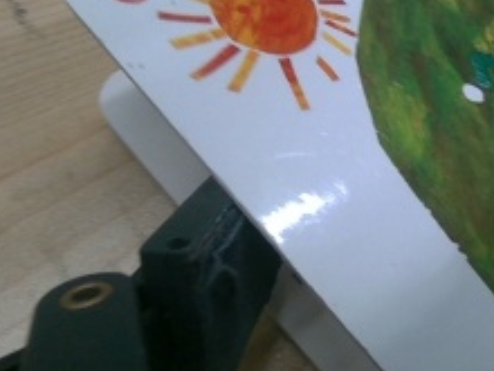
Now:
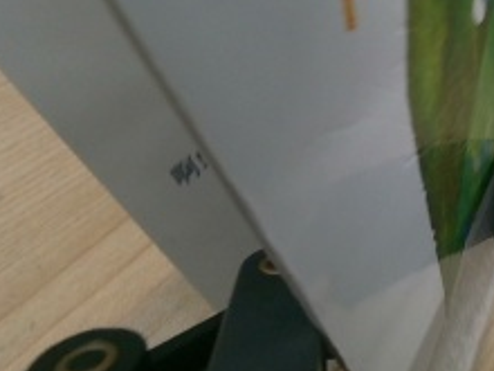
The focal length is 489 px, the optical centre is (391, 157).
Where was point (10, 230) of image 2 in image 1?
[49, 72]
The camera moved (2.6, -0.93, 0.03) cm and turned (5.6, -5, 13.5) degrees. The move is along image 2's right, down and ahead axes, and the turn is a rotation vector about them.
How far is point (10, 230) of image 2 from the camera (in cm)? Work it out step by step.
In image 1: (49, 72)
Lens distortion: too large to triangulate
Depth ≈ 13.1 cm
